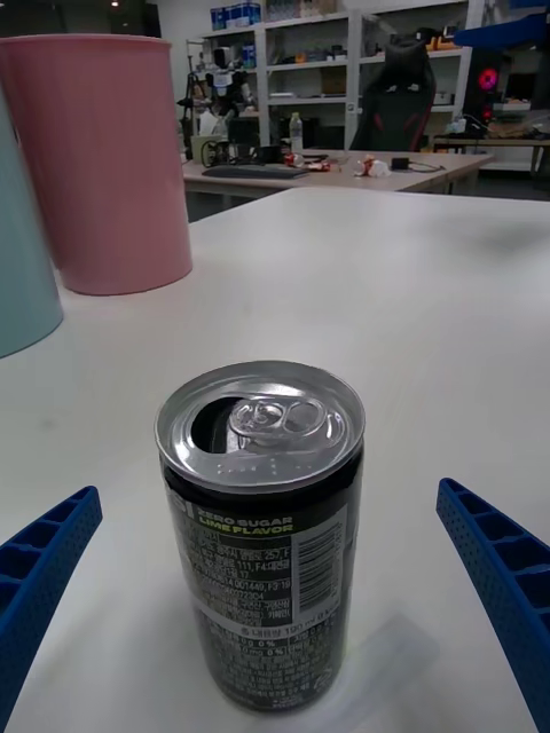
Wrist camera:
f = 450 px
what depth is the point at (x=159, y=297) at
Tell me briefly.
18.4 inches.
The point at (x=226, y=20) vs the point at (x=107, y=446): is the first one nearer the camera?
no
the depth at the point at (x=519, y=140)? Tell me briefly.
The point at (x=519, y=140) sits about 123.1 inches away.
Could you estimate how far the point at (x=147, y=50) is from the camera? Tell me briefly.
Looks like 15.3 inches.
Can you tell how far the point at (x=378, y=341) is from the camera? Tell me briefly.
It's about 14.3 inches away.
